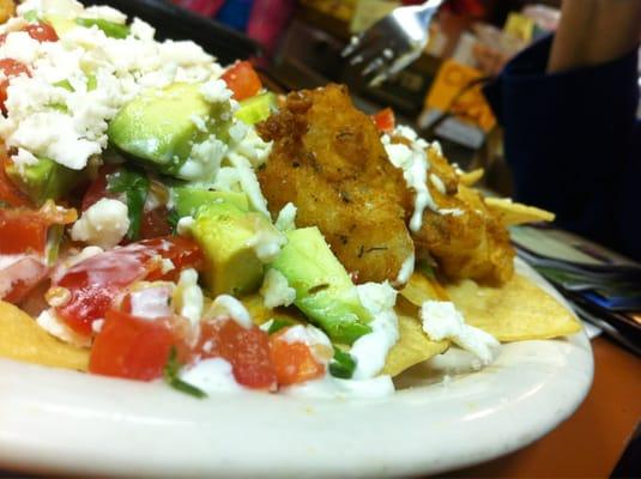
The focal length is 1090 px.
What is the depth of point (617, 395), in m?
0.338
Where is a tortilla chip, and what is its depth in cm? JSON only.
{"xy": [513, 310], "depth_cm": 33.3}
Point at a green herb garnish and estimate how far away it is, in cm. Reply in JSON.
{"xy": [132, 194], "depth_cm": 27.6}
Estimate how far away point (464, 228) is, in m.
0.333
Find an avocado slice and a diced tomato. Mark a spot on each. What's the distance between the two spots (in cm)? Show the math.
Avocado slice: pixel (168, 126), depth ≈ 27.6 cm
Diced tomato: pixel (119, 276), depth ≈ 25.4 cm
Gap in the image plane ≈ 3.8 cm
Depth gap = 27.6 − 25.4 = 2.2 cm
Distance = √(gap in the image plane² + depth gap²) = √(3.8² + 2.2²) = 4.4 cm
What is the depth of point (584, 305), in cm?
39.0
